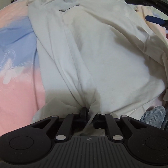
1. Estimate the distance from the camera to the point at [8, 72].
146 millimetres
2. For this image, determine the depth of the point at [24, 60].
159 millimetres
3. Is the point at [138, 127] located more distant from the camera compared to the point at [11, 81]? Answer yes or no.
No
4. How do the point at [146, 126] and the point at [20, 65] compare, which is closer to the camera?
The point at [146, 126]
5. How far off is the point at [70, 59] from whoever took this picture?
144 millimetres
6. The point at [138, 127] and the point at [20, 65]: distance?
207 millimetres
